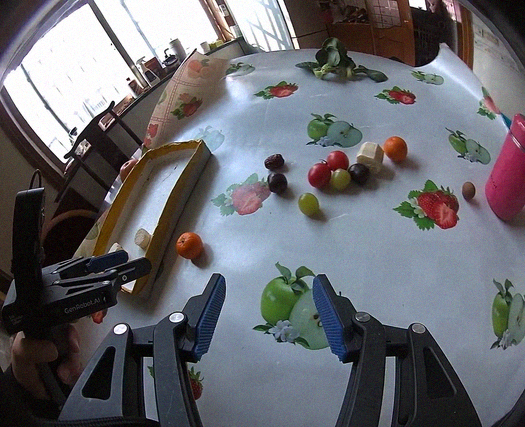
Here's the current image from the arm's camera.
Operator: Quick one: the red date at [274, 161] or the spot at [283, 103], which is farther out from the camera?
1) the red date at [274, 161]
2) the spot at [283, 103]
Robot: 2)
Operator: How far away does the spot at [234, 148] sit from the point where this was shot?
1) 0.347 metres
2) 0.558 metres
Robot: 1)
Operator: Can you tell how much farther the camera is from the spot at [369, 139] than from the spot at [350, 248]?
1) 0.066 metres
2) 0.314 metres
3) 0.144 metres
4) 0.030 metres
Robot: 1)
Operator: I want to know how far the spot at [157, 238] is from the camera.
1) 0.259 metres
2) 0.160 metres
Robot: 1)
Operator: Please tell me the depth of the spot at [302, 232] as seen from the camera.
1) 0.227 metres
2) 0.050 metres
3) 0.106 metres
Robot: 1)
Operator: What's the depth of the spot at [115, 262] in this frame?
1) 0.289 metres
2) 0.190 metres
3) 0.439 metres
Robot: 2)
